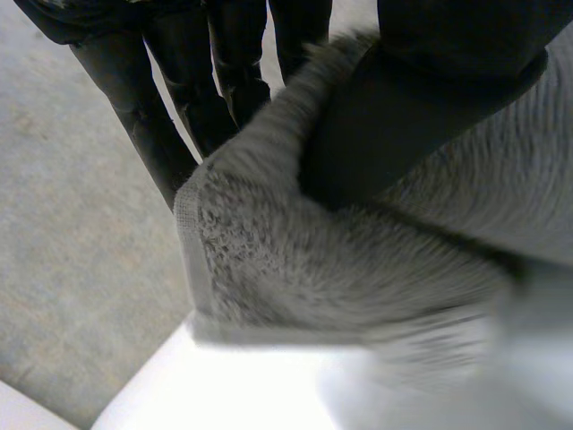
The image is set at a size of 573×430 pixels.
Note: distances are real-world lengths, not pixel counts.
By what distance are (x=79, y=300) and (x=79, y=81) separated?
1.194 ft

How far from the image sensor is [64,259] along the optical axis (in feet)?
1.893

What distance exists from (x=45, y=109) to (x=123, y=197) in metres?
0.180

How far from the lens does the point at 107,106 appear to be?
586 millimetres

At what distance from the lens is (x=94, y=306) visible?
0.594m

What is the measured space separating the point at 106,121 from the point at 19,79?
0.135 m

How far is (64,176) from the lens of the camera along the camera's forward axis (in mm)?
571

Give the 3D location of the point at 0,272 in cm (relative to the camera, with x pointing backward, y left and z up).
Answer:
(-55.0, 45.3, -8.7)

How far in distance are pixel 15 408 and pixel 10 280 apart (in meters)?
0.191

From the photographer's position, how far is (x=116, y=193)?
59.6 centimetres

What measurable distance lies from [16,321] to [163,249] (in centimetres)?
25.0

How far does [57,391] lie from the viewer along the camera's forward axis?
1.914ft

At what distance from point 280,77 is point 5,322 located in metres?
0.629

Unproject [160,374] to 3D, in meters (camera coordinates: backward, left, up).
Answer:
(-0.530, 0.192, -0.238)

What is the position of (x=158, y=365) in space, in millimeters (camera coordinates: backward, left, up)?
(-557, 205, -236)

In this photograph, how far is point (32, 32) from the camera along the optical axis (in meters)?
0.547

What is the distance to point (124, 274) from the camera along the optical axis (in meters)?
0.607

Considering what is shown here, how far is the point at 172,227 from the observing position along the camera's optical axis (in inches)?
24.66
